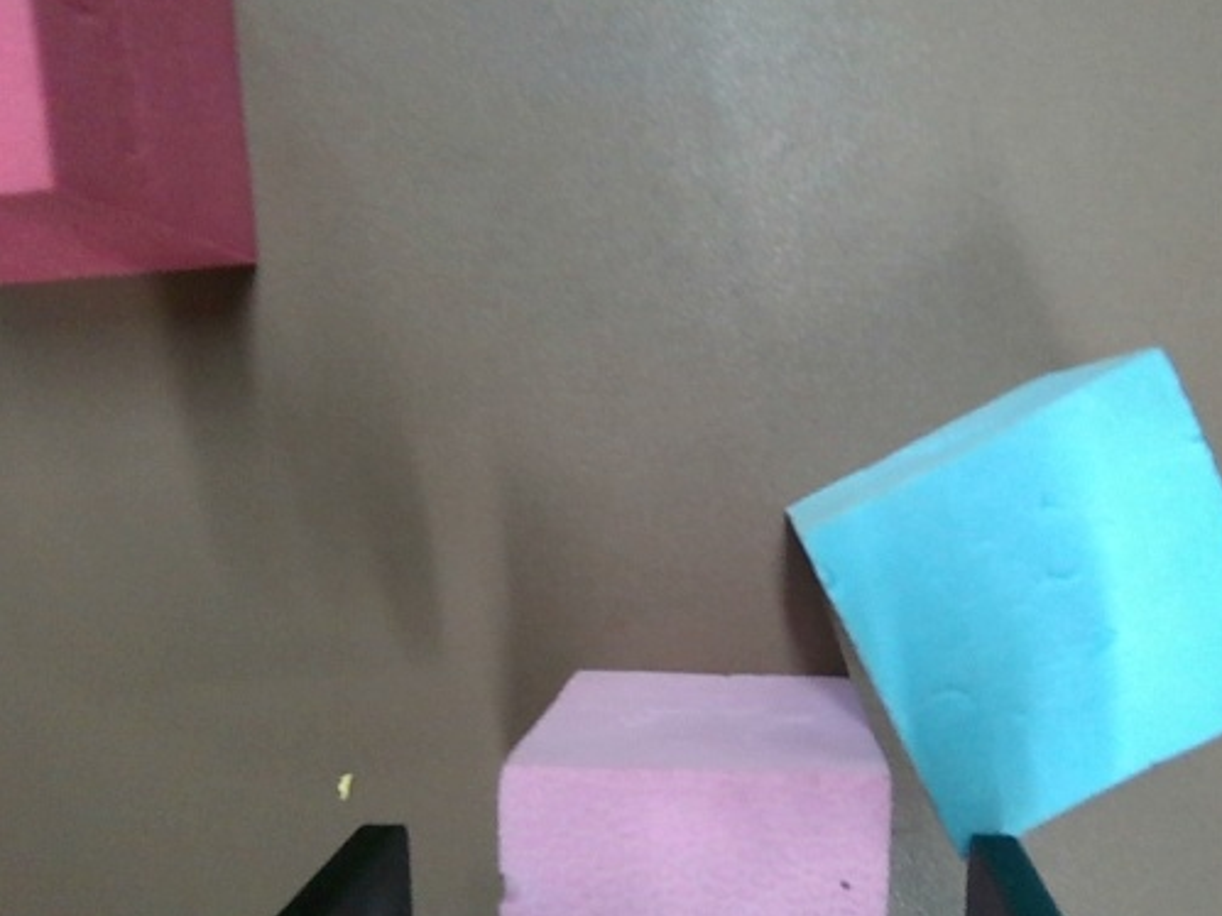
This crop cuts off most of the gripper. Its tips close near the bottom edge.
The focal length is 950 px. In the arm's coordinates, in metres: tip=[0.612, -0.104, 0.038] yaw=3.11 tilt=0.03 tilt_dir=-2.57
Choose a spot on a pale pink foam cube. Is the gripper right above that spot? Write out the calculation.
Pale pink foam cube: at (694, 880)
Spot straight below the gripper: (690, 883)
Offset right in the picture ~ 0.002 m
Offset up in the picture ~ 0.010 m
Picture right, in the arm's axes = (cos(yaw), sin(yaw)) = (cos(3.11), sin(3.11)) = (-1.000, 0.032)
Picture up, in the arm's axes = (-sin(yaw), cos(yaw)) = (-0.032, -1.000)
Move = offset right * picture right + offset up * picture up = 0.002 * (-1.000, 0.032) + 0.010 * (-0.032, -1.000) = (-0.002, -0.010) m
Target = tip + move = (0.612, -0.104) + (-0.002, -0.010) = (0.610, -0.114) m
Distance to move = sqrt((-0.002)**2 + (-0.010)**2) = 0.010 m
Lined up (within 0.02 m)? 0.010 < 0.02, so yes
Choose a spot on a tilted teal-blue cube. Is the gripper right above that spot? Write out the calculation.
Tilted teal-blue cube: at (1049, 625)
Spot straight below the gripper: (690, 883)
Offset right in the picture ~ 0.057 m
Offset up in the picture ~ 0.047 m
Picture right, in the arm's axes = (cos(yaw), sin(yaw)) = (cos(3.11), sin(3.11)) = (-1.000, 0.032)
Picture up, in the arm's axes = (-sin(yaw), cos(yaw)) = (-0.032, -1.000)
Move = offset right * picture right + offset up * picture up = 0.057 * (-1.000, 0.032) + 0.047 * (-0.032, -1.000) = (-0.059, -0.045) m
Target = tip + move = (0.612, -0.104) + (-0.059, -0.045) = (0.553, -0.149) m
Distance to move = sqrt((-0.059)**2 + (-0.045)**2) = 0.074 m
Lined up (within 0.02 m)? 0.074 >= 0.02, so no
